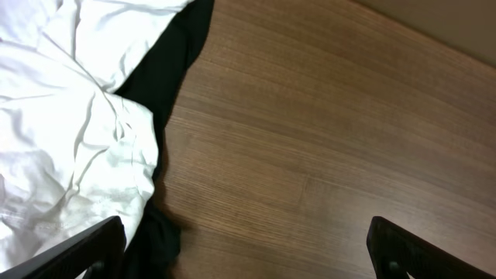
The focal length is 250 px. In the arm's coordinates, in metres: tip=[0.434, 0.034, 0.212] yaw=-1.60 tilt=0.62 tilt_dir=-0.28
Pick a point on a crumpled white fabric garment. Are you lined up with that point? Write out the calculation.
Crumpled white fabric garment: at (70, 116)
Going straight down, the gripper lands at: (214, 192)
Error right in the picture ≈ -0.155 m
Error up in the picture ≈ 0.078 m
Picture right, in the arm's axes = (cos(yaw), sin(yaw)) = (cos(-1.60), sin(-1.60)) = (-0.029, -1.000)
Picture up, in the arm's axes = (-sin(yaw), cos(yaw)) = (1.000, -0.029)
Move = error right * picture right + error up * picture up = -0.155 * (-0.029, -1.000) + 0.078 * (1.000, -0.029) = (0.082, 0.153) m
Goal = tip + move = (0.434, 0.034) + (0.082, 0.153) = (0.516, 0.187) m
Distance to move = sqrt(0.082^2 + 0.153^2) = 0.174 m
Lined up (within 0.02 m)? 0.174 >= 0.02, so no
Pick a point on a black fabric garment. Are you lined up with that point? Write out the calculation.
Black fabric garment: at (167, 70)
Going straight down, the gripper lands at: (214, 192)
Error right in the picture ≈ -0.064 m
Error up in the picture ≈ 0.149 m
Picture right, in the arm's axes = (cos(yaw), sin(yaw)) = (cos(-1.60), sin(-1.60)) = (-0.029, -1.000)
Picture up, in the arm's axes = (-sin(yaw), cos(yaw)) = (1.000, -0.029)
Move = error right * picture right + error up * picture up = -0.064 * (-0.029, -1.000) + 0.149 * (1.000, -0.029) = (0.151, 0.060) m
Goal = tip + move = (0.434, 0.034) + (0.151, 0.060) = (0.585, 0.094) m
Distance to move = sqrt(0.151^2 + 0.060^2) = 0.162 m
Lined up (within 0.02 m)? 0.162 >= 0.02, so no
